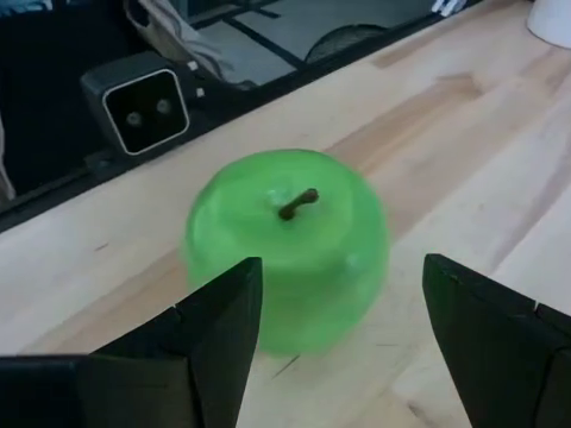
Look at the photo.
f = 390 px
- the spot at pixel column 489, row 186 compared to the spot at pixel column 52, row 117, nearer: spot at pixel column 489, row 186
- distance camera to the spot at pixel column 500, row 328 (mm): 68
- camera range gap the spot at pixel column 27, row 158 over the spot at pixel column 257, row 176 (mm): 294
- lens-to-spot at pixel column 253, row 54 distance (mm): 1984
- the spot at pixel column 308, row 20 z-depth (mm): 2237
- Euclidean the spot at pixel column 257, row 176–the spot at pixel column 253, row 54 (mm): 2017
- Euclidean distance the spot at pixel column 27, row 158 to the spot at pixel column 52, row 117 (mm): 59
- distance from the spot at pixel column 308, row 20 to the spot at pixel column 500, row 328 (mm): 2455
